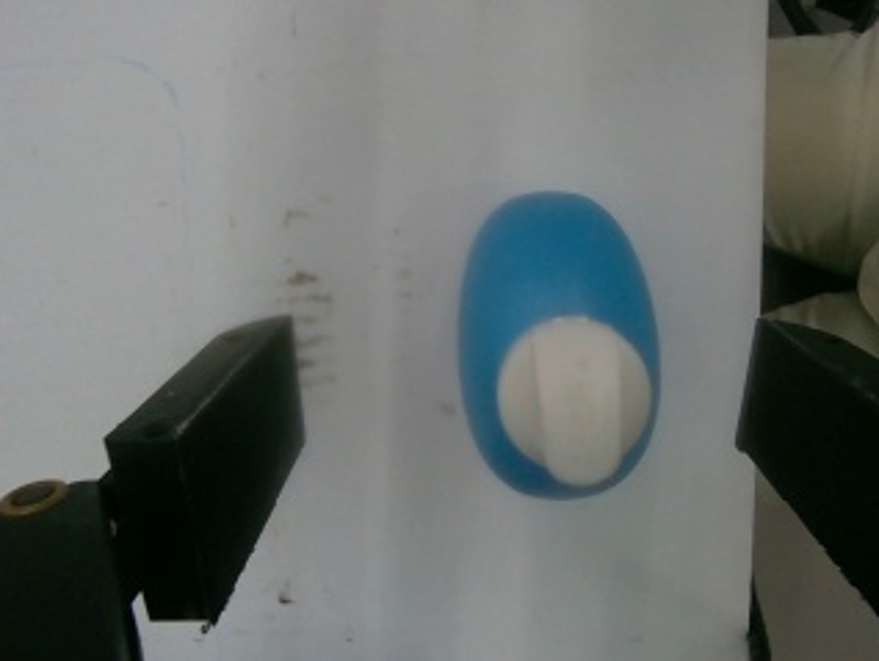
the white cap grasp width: 3.2 cm
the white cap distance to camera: 12.0 cm
